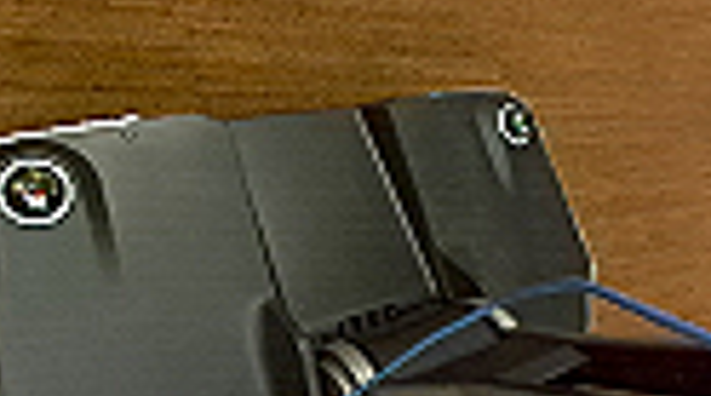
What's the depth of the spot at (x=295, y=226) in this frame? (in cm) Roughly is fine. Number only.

54

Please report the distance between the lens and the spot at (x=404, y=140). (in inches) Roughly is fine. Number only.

23

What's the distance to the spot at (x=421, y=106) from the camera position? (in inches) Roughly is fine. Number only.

25

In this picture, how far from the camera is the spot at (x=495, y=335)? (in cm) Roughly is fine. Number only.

43

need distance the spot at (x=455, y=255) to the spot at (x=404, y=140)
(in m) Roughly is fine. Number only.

0.14

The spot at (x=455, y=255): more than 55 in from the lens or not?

No.

